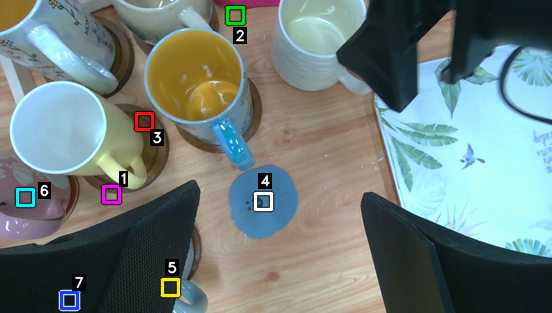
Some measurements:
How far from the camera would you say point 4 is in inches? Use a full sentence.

The distance between the camera and point 4 comes out to 13.6 inches.

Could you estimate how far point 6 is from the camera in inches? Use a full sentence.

The depth of point 6 is 10.4 inches.

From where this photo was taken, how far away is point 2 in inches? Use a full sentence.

Point 2 is at a depth of 14.6 inches.

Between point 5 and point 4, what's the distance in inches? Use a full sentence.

The direct distance between point 5 and point 4 works out to 9.2 inches.

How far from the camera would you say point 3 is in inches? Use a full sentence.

By my estimate, point 3 is 13.5 inches from the camera.

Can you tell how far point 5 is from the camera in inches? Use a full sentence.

The distance between the lens and point 5 is 4.5 inches.

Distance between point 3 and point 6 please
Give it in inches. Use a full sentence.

Taking depth into account, point 3 and point 6 are 5.4 inches apart.

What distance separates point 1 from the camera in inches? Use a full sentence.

The range from the camera to point 1 is 13.5 inches.

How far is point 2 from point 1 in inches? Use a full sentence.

From point 2 to point 1 it is 11.0 inches.

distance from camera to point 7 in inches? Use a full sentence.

Measured from the camera, point 7 is 2.4 inches away.

